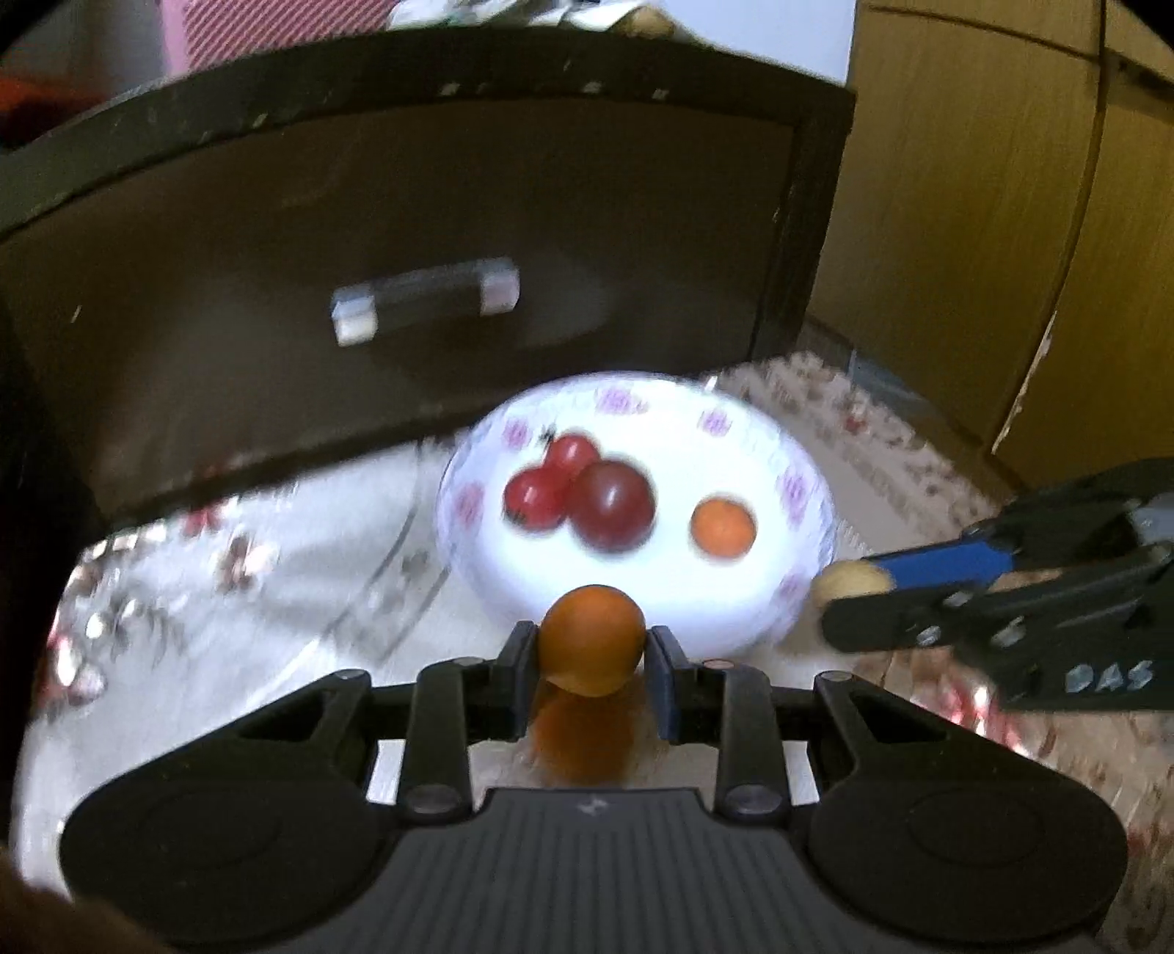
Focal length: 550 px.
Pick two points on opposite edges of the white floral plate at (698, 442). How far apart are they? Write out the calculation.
True size ≈ 18.0 cm
Edges: (443, 476), (834, 545)
Size in pixels = √((834 − 443)² + (545 − 476)²) = 397 px
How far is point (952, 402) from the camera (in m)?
0.670
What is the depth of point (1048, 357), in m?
0.498
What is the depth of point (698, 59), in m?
0.208
